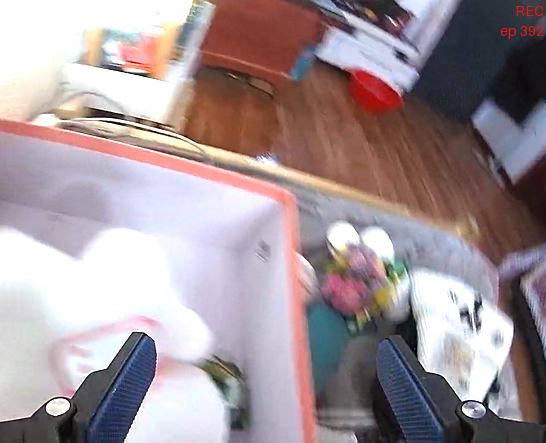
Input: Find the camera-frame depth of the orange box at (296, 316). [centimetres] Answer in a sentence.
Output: The camera depth at the orange box at (296, 316) is 28.5 cm.
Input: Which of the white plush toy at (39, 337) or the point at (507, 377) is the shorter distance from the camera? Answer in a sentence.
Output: Between the white plush toy at (39, 337) and the point at (507, 377), the one closer to the camera is the white plush toy at (39, 337).
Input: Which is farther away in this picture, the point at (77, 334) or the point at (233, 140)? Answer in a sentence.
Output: Between the point at (77, 334) and the point at (233, 140), the one lying at greater depth is the point at (233, 140).
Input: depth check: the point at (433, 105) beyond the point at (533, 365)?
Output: yes
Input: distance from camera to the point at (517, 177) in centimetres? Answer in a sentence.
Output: In this image, the depth of the point at (517, 177) is roughly 232.9 cm.
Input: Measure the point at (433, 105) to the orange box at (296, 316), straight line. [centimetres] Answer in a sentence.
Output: Taking depth into account, the point at (433, 105) and the orange box at (296, 316) are 279.6 cm apart.
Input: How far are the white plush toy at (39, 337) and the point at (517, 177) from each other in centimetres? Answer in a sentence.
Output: The actual distance between the white plush toy at (39, 337) and the point at (517, 177) is close to 309.6 cm.
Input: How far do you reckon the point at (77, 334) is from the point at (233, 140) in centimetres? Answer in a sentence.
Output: Measured in 3D, the distance from the point at (77, 334) to the point at (233, 140) is 111.3 cm.
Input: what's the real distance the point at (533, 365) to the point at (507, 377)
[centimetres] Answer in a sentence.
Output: The point at (533, 365) and the point at (507, 377) are 102.1 cm apart.
